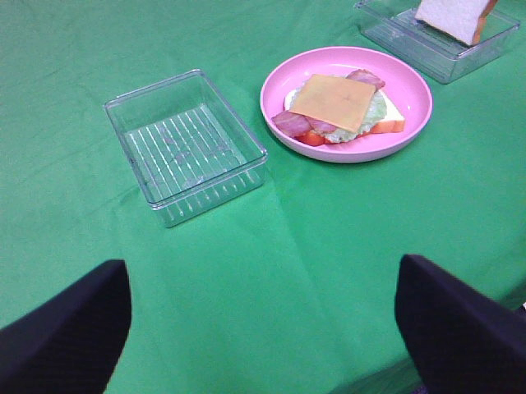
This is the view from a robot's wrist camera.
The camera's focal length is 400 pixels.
I need to know whether the cheese slice at (334,100) is less than 66 centimetres from the hand's fingertips.
Yes
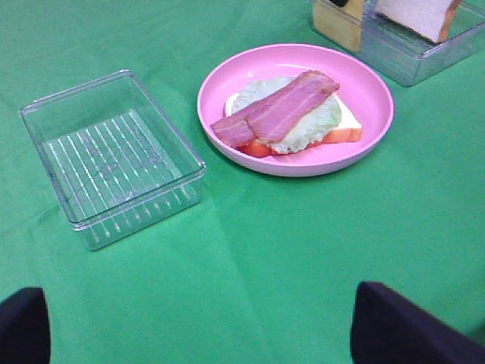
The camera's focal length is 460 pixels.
I need to know whether the bacon strip is less than 30 centimetres from the hand's fingertips.
No
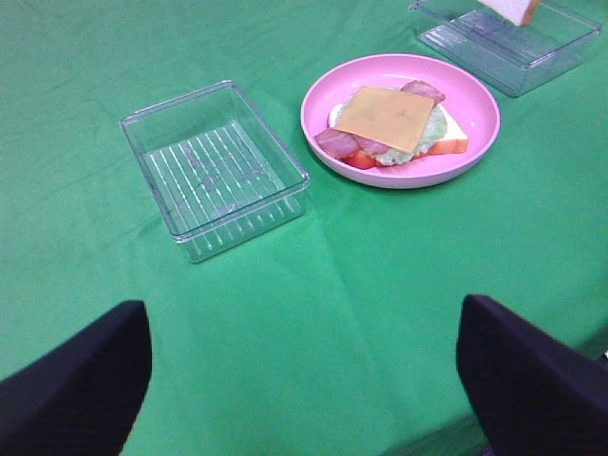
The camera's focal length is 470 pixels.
I need to know whether the cheese slice at (387,116) is less than 70 centimetres from the hand's fingertips.
Yes
